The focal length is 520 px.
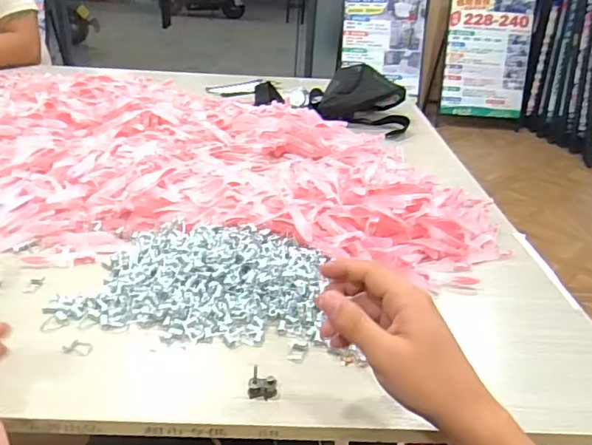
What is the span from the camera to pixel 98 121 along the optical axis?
0.865 metres

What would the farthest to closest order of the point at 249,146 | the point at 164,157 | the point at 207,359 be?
the point at 249,146, the point at 164,157, the point at 207,359

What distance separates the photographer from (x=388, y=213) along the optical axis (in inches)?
24.50

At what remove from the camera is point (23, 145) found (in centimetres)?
75.9

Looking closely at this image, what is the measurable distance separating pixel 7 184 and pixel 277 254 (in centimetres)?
38.4

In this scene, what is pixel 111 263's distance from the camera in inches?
22.44

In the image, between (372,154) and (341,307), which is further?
(372,154)

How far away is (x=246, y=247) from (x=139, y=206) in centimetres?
17.6

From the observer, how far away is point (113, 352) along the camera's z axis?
1.520 ft

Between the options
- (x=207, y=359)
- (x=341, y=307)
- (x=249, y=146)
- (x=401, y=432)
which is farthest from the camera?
(x=249, y=146)

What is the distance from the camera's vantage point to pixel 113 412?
41.0cm

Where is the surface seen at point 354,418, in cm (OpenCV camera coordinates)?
(4.7, 15.5, 41.4)

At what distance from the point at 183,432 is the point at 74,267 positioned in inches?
10.07

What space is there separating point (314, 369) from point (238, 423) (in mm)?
85

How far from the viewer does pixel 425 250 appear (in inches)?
25.03

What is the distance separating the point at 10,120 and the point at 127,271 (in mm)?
449

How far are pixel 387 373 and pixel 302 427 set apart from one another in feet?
0.366

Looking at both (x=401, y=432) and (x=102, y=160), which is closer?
(x=401, y=432)

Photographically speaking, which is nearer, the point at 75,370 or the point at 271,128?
the point at 75,370

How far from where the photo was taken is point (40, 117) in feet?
2.740

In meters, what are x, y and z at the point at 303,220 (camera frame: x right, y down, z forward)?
(0.008, -0.002, 0.600)

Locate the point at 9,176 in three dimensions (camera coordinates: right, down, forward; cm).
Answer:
(-38.4, -6.2, 70.1)

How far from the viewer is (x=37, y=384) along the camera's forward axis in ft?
1.380
